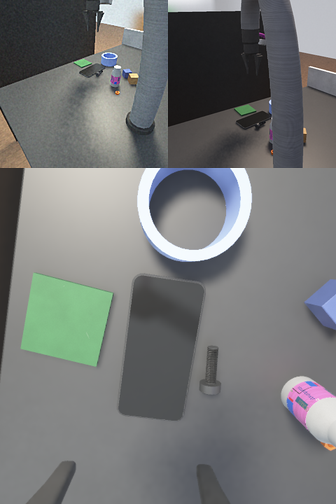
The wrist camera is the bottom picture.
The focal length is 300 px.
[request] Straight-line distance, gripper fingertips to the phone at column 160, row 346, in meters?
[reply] 0.199 m away.
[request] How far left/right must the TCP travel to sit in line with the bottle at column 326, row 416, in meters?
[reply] 0.155 m right, approximately.
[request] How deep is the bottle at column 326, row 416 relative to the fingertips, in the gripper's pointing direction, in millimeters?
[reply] Still 141 mm.
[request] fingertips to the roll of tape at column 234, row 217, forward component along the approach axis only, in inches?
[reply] 6.7 in forward.
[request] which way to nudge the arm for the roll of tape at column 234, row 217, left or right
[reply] right
